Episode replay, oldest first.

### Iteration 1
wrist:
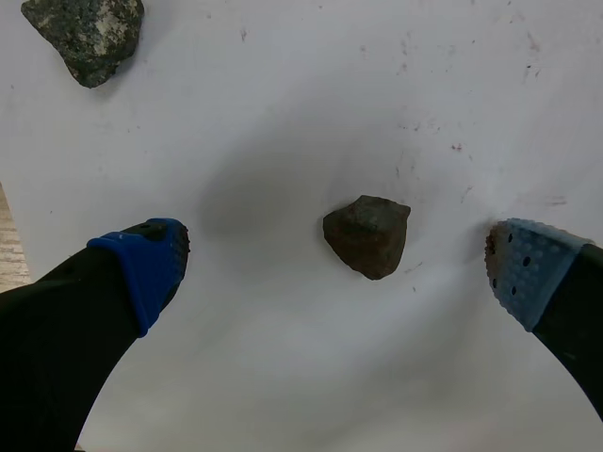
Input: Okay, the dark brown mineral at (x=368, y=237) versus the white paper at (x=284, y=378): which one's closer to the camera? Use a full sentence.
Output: Measured from the camera, the closer of the dark brown mineral at (x=368, y=237) and the white paper at (x=284, y=378) is the dark brown mineral.

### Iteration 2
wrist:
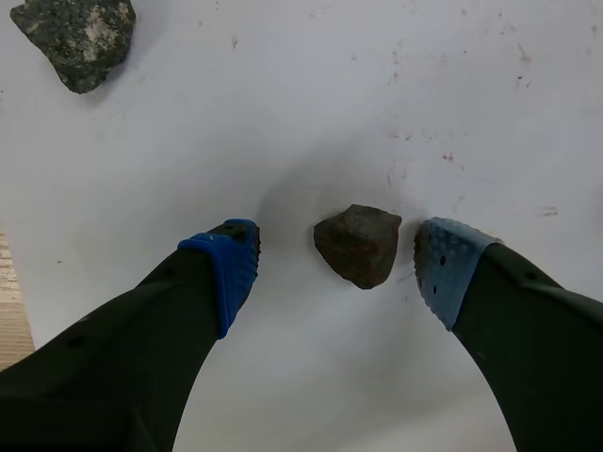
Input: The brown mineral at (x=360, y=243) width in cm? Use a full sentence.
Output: The brown mineral at (x=360, y=243) measures 2.4 cm across.

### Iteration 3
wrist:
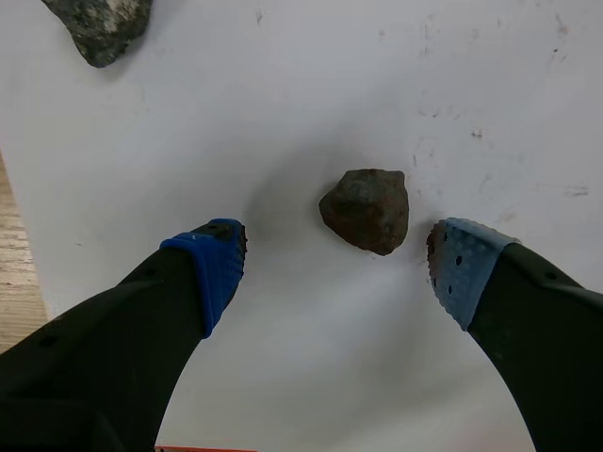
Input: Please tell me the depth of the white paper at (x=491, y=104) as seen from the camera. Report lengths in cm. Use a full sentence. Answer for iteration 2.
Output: From the look of it, the white paper at (x=491, y=104) is 10.1 cm from the camera.
